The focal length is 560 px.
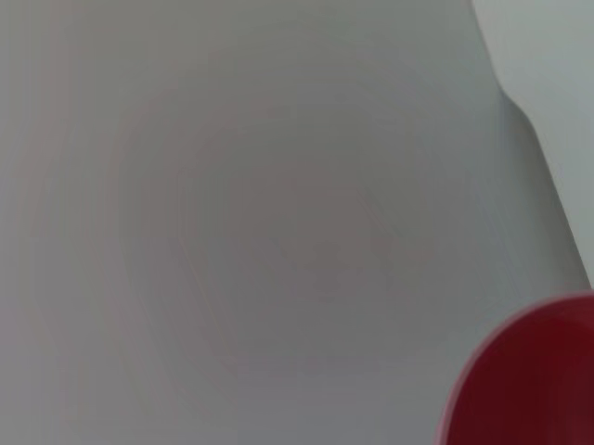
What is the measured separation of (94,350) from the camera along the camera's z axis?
1.391 feet

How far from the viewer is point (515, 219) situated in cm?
48.1

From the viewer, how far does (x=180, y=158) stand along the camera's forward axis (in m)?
0.444

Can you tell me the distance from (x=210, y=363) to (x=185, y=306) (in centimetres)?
4.7

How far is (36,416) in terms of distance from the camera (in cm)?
41.7

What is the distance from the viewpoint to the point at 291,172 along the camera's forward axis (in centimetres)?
46.0

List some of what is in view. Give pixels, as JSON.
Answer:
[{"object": "bowl", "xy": [529, 380]}]

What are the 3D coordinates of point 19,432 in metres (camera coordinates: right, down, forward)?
(-0.198, 0.152, 0.417)

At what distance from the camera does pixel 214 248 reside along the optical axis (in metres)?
0.442

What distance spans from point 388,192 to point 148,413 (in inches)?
10.01

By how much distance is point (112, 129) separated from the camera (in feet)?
1.430

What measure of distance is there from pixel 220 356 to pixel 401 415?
0.143 meters

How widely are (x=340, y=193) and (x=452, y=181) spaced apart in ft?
0.320

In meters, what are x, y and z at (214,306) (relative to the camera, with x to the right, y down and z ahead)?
(-0.058, 0.063, 0.435)

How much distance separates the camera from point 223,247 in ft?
1.453
